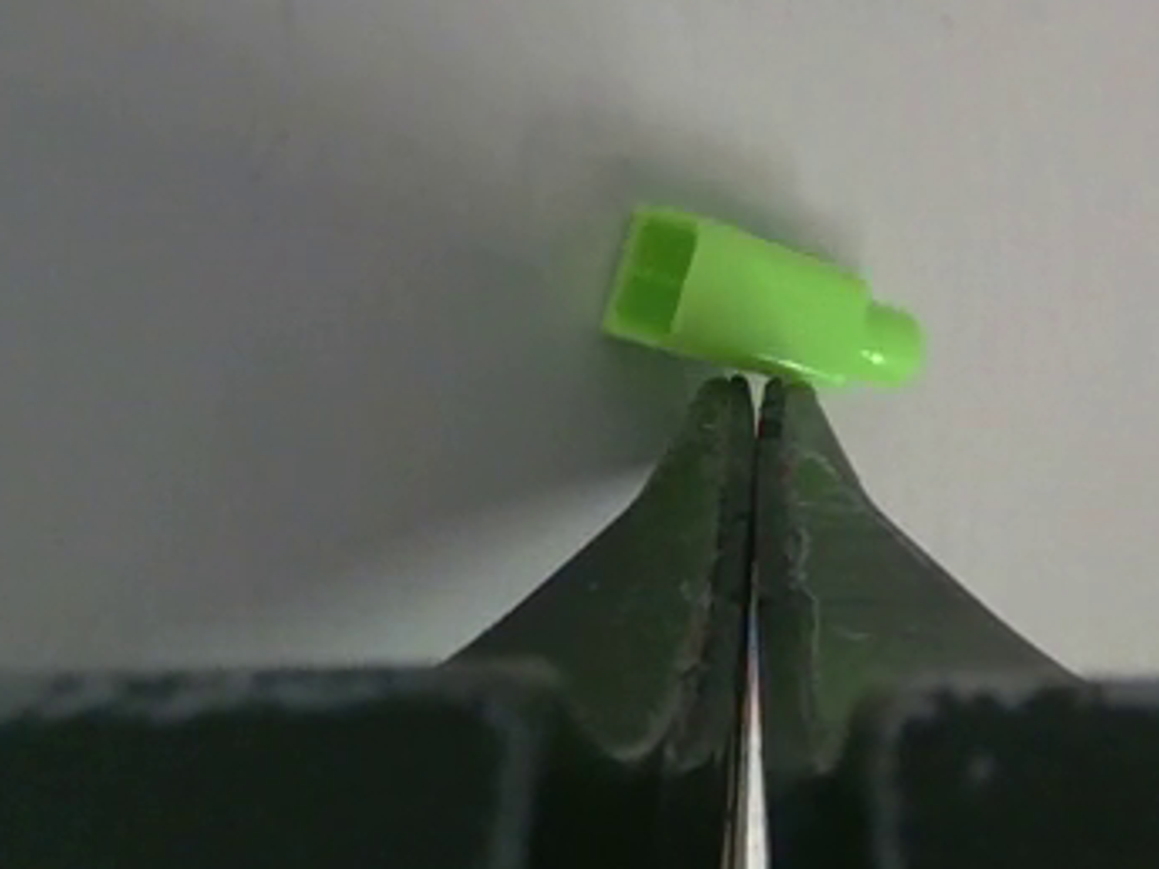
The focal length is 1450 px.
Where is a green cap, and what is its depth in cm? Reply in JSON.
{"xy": [719, 298], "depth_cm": 13.8}
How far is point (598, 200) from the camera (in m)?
0.138
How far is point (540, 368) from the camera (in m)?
0.137
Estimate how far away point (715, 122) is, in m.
0.146
